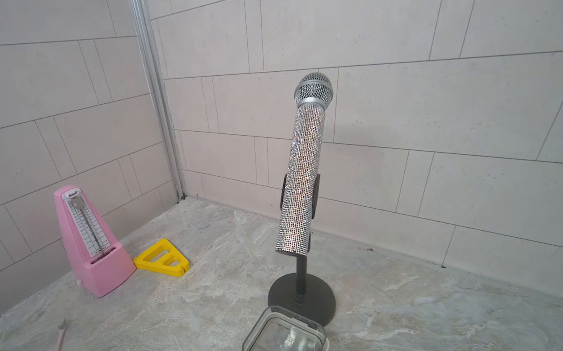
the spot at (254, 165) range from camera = 66.2 centimeters.
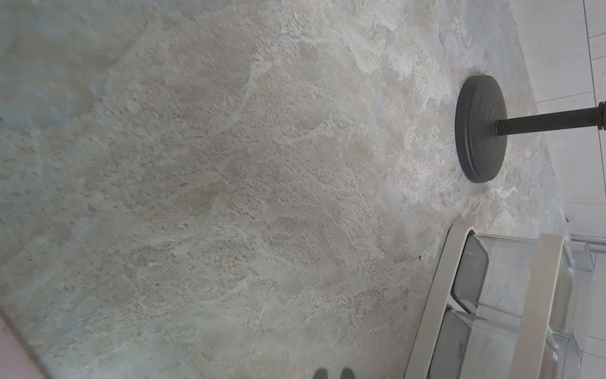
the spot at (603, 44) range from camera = 40.6 centimeters.
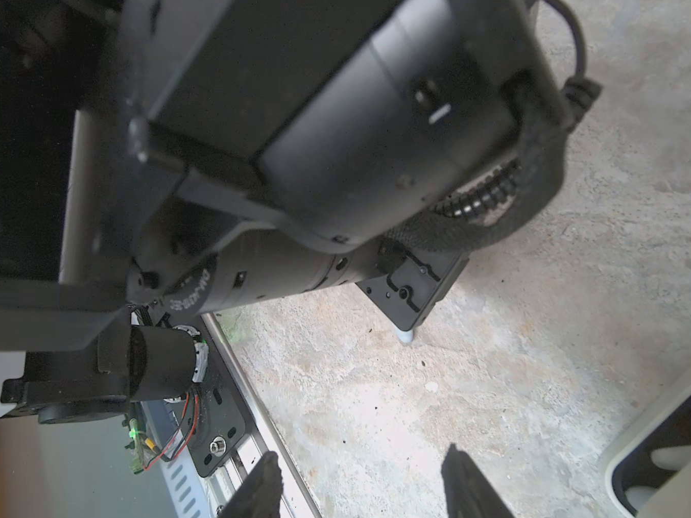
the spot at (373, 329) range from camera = 27.8 centimeters.
